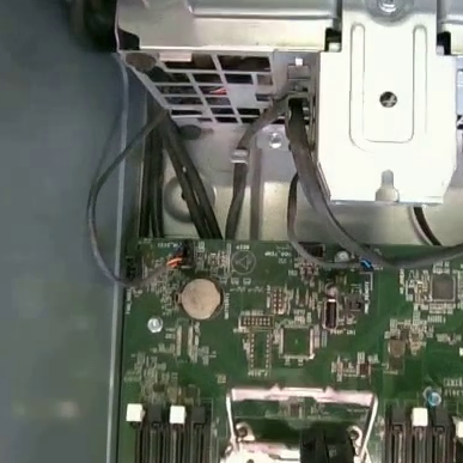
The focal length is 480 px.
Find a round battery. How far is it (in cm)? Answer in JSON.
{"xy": [200, 299], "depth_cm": 23.7}
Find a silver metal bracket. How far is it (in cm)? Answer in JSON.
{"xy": [387, 87], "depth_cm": 16.5}
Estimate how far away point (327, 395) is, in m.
0.24
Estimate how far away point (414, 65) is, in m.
0.17
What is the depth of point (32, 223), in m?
0.16
